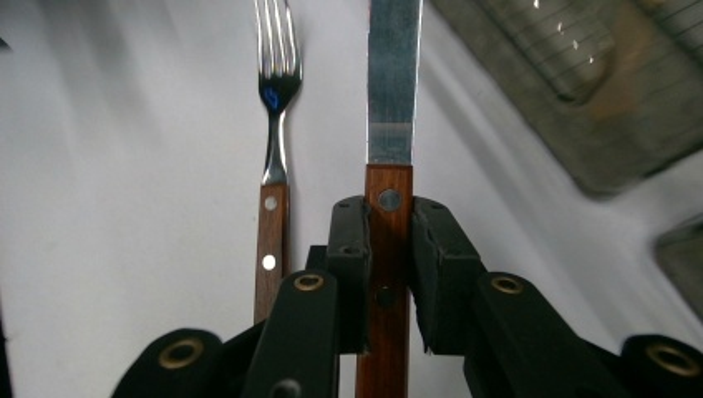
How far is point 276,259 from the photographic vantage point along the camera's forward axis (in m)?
0.16

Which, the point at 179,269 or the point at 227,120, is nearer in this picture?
the point at 179,269

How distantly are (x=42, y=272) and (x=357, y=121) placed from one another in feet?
0.57

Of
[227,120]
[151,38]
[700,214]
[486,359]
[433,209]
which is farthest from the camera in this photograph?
[151,38]

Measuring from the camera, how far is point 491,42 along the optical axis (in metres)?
0.16

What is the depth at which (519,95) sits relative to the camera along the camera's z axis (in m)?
0.16

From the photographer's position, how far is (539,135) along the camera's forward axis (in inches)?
6.44

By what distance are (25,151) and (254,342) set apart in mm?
225

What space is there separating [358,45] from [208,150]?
0.319ft

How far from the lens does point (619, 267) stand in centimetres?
14.3

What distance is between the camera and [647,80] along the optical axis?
10.1 cm

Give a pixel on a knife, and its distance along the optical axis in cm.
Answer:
(390,206), 9.3 cm

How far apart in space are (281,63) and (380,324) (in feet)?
0.52

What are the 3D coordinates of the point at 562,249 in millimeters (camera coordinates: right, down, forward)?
(88, 21, 148)

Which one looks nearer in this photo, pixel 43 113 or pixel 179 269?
pixel 179 269

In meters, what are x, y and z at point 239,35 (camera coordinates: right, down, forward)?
(-0.065, -0.095, 0.208)

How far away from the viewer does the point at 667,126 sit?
10.4 centimetres

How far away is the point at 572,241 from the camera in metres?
0.15
